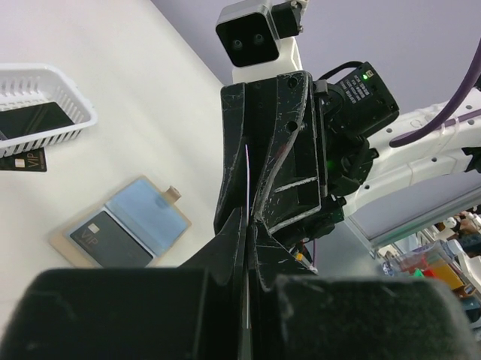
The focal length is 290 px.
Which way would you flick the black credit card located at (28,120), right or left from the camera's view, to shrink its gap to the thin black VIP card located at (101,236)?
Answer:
Right
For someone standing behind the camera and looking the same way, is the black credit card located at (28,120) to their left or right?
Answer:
Left
